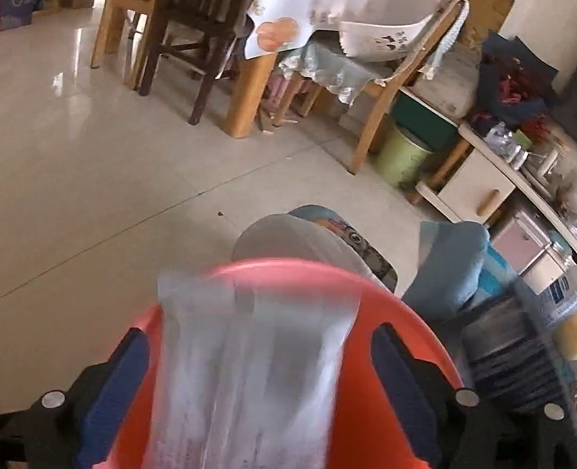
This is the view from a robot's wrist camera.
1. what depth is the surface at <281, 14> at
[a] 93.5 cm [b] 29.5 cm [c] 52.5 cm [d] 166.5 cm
a
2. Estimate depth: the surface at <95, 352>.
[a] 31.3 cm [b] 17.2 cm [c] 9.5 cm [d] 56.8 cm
d
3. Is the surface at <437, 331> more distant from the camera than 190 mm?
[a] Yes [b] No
a
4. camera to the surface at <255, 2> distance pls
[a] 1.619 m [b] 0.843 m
b
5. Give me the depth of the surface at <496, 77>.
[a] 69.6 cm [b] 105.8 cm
b
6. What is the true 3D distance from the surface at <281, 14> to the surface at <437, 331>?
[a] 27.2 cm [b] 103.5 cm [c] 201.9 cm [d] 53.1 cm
b
